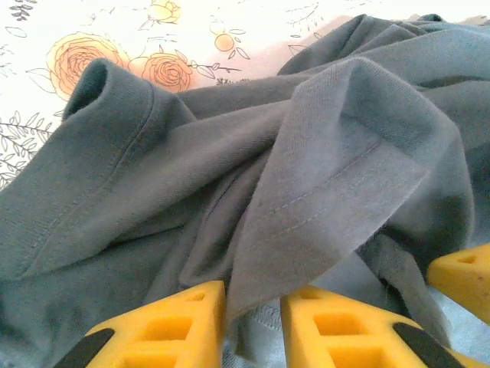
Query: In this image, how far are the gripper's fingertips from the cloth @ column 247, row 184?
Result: Approximately 4.0 cm.
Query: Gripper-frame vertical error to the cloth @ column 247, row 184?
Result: Up by 2.2 cm.
